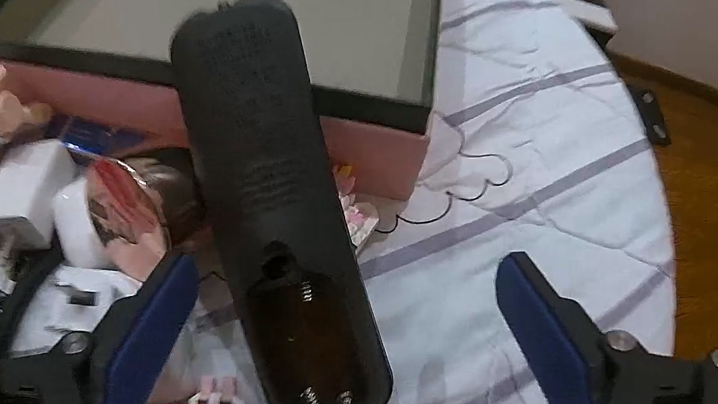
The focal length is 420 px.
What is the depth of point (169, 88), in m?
0.153
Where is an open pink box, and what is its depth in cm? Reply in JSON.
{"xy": [82, 57], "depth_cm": 15.1}
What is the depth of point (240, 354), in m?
0.140
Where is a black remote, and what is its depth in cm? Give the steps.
Position in the image: (271, 168)
Edge pixels: (212, 235), (340, 201)
Size in the image = sqrt((340 - 212)**2 + (235 - 201)**2) = 132 px
Physical size ~ 4.2 cm
Depth = focal length * physical size / size in the image = 420 * 4.2 / 132 = 13.4 cm
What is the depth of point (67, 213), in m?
0.150
